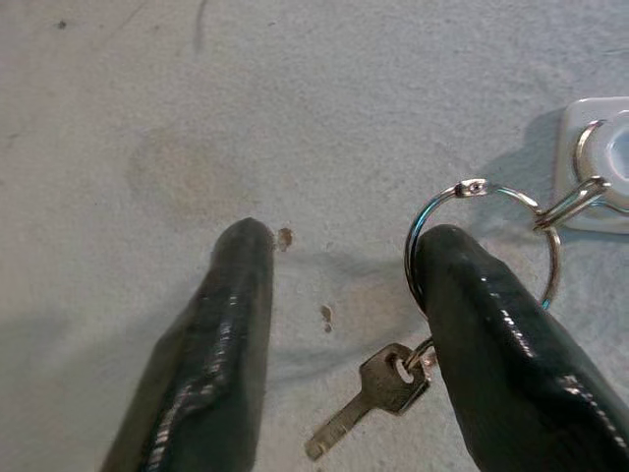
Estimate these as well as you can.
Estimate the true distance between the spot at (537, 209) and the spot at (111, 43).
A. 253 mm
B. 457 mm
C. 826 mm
A.
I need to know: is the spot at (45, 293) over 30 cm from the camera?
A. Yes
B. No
B.
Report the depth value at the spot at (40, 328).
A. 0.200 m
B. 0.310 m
A.
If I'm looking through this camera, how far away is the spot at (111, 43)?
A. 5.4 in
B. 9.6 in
B.
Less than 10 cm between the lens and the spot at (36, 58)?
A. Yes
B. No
B.
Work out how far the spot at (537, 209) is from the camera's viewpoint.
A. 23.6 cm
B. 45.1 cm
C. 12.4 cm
C.
